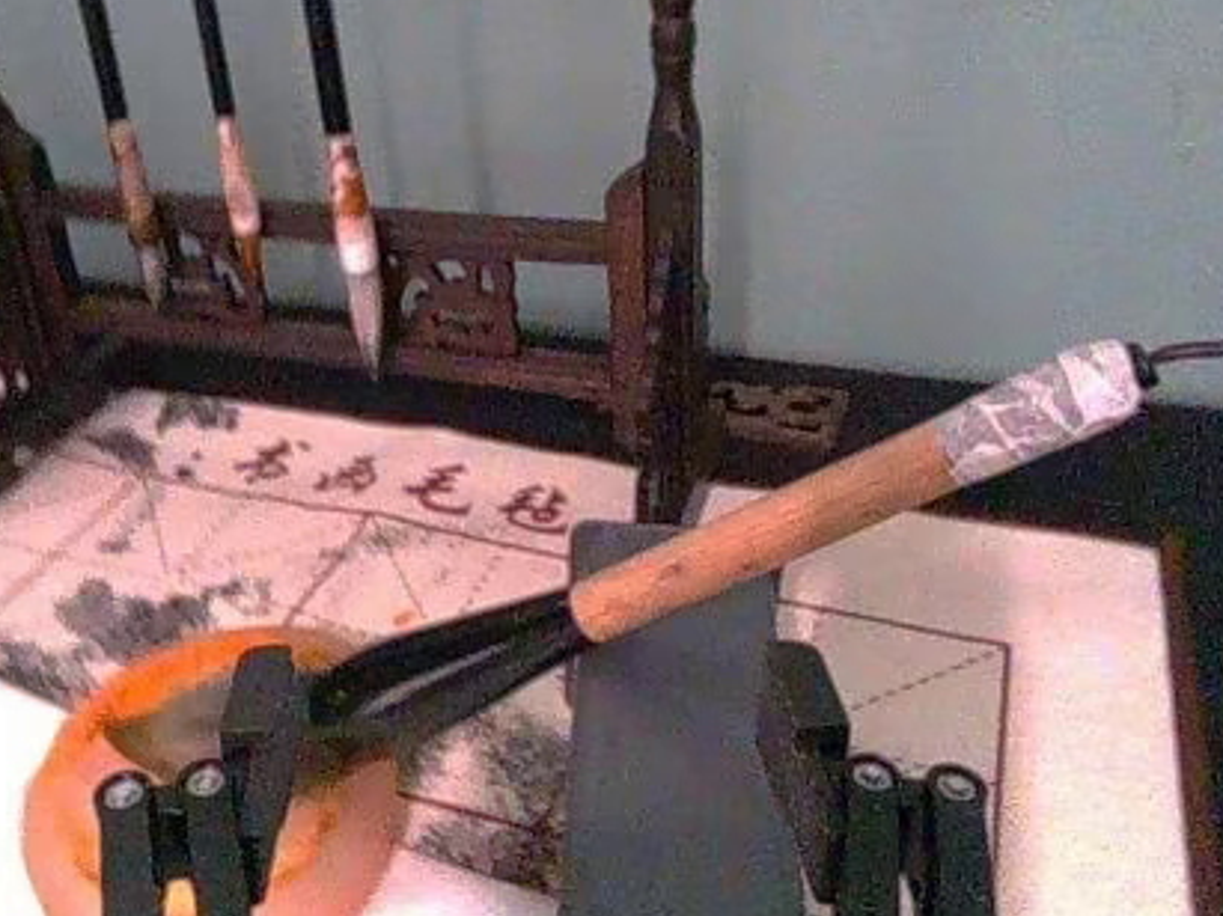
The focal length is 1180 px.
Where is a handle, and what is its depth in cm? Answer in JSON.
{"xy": [1054, 405], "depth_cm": 19.4}
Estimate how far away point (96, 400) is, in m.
0.480
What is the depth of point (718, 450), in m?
0.411
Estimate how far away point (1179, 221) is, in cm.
39.3
